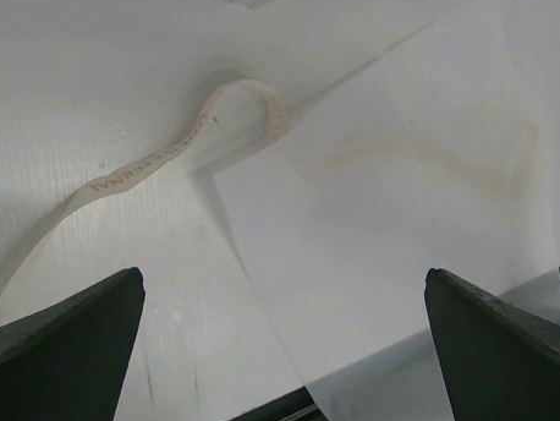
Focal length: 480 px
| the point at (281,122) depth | 0.44 meters |
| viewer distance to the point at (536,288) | 0.79 meters |
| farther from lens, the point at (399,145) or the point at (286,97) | the point at (399,145) |
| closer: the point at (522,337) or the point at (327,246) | the point at (522,337) |
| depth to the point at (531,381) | 0.08 meters |
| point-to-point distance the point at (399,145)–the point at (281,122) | 0.18 meters |
